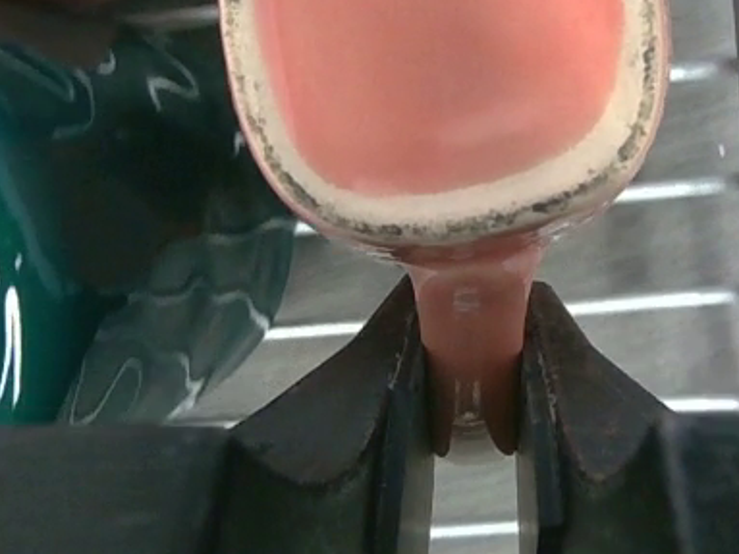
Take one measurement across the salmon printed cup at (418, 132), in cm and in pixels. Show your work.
True size ≈ 4.2 cm
Endpoints: (260, 167), (666, 80)
Size in pixels = √((666 − 260)² + (167 − 80)²) = 415 px
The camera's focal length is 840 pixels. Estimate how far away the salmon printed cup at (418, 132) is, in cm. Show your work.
Depth = focal length × true size ÷ size in pixels = 840 × 4.2 ÷ 415 = 8.5 cm
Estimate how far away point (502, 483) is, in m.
0.227
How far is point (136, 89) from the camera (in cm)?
13.8
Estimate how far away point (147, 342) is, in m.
0.126
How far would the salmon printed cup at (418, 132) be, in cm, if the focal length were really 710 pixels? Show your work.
Depth = focal length × true size ÷ size in pixels = 710 × 4.2 ÷ 415 = 7.2 cm
